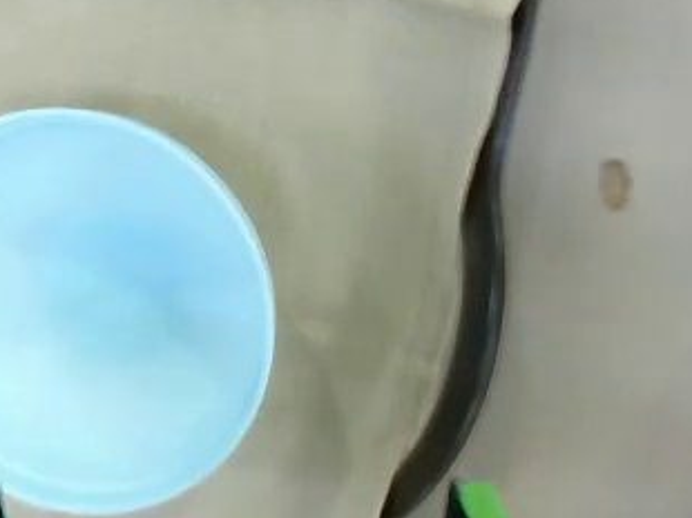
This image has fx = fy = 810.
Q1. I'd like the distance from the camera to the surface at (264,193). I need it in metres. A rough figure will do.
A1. Around 0.24 metres.

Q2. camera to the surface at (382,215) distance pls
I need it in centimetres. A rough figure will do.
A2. Around 24 centimetres.

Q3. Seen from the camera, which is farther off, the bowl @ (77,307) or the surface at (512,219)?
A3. The surface at (512,219).

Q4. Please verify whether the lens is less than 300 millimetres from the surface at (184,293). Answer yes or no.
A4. Yes.

